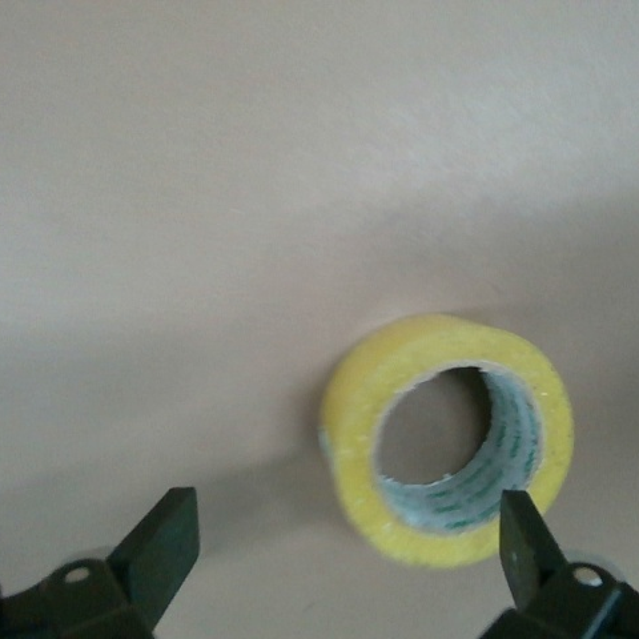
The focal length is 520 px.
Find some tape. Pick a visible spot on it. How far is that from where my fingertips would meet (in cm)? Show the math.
Where the fingertips would meet: pixel (348, 520), depth ≈ 16.4 cm
Tape: pixel (439, 525), depth ≈ 23.7 cm
Ahead = object depth - fingertip depth = 23.7 - 16.4 = 7.3 cm
Right of the fingertips ≈ 3.7 cm
Down from the fingertips ≈ 3.0 cm
Total distance = sqrt(ahead^2 + right^2 + down^2) = sqrt(7.3^2 + 3.7^2 + 3.0^2) = 8.7 cm
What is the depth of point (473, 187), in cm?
25.7
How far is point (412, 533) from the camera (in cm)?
22.6
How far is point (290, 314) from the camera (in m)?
0.244
